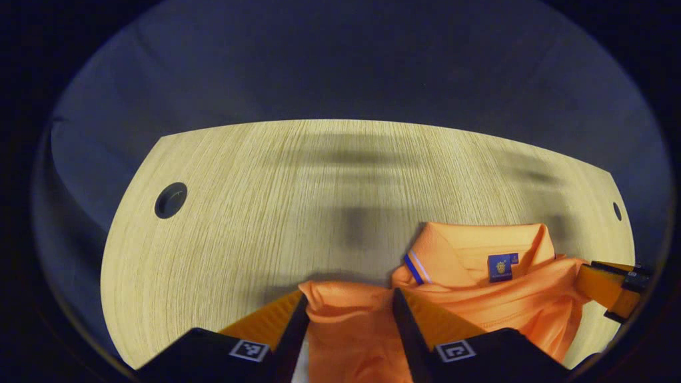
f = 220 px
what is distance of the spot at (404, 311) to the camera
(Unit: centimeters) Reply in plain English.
The depth of the spot at (404, 311) is 10.5 cm.
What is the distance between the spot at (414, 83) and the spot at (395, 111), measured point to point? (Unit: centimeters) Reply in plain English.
The 3D distance between the spot at (414, 83) and the spot at (395, 111) comes to 5.5 cm.
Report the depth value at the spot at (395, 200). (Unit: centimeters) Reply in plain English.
The spot at (395, 200) is at a depth of 20.4 cm.
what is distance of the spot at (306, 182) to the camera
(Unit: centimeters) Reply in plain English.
The z-distance from the camera to the spot at (306, 182) is 22.3 cm.
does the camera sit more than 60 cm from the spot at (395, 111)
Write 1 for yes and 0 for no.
0
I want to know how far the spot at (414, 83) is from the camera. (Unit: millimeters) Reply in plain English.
The spot at (414, 83) has a depth from the camera of 209 mm.
